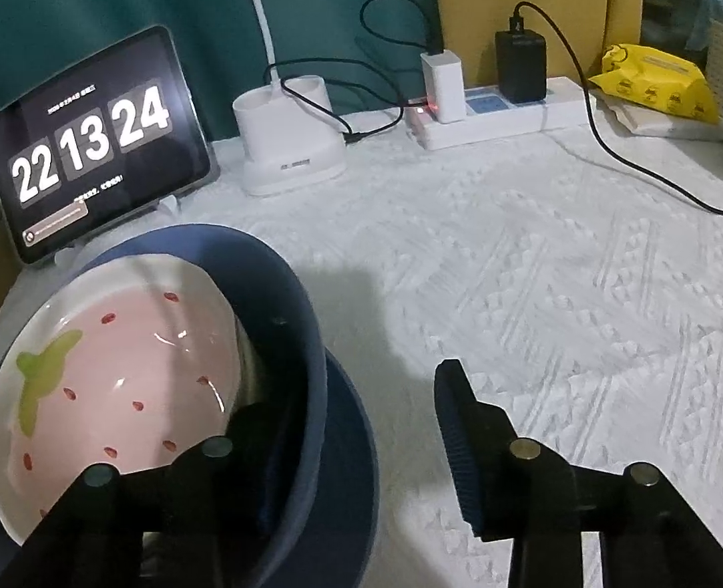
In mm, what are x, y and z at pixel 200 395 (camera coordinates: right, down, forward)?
(-66, 43, 159)

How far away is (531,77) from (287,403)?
0.36 meters

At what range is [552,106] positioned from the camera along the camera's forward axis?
13.08 inches

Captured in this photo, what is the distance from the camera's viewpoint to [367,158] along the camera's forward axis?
0.36 metres

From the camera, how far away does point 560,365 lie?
20.0 centimetres

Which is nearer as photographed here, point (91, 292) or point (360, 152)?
point (91, 292)

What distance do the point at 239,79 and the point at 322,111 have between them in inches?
4.43

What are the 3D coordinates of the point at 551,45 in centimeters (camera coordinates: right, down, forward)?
(19.7, -25.3, 33.7)

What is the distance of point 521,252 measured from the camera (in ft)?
0.84

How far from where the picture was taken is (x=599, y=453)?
0.538 feet

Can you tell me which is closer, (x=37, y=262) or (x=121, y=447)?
(x=121, y=447)

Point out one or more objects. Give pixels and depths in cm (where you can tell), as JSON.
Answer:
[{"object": "deep dark-blue bowl", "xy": [302, 333], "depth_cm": 11.4}, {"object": "flat blue plate", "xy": [356, 460]}, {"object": "pink ceramic strawberry-patterned plate", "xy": [109, 380], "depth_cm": 15.3}, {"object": "table", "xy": [609, 293], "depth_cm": 22.0}]

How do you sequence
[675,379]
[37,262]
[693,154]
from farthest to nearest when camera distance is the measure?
[37,262]
[693,154]
[675,379]

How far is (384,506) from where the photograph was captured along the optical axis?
173 millimetres

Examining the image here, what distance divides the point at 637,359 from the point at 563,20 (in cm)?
34.0

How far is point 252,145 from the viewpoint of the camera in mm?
365

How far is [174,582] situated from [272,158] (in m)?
0.37

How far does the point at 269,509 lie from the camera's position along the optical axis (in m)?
0.07
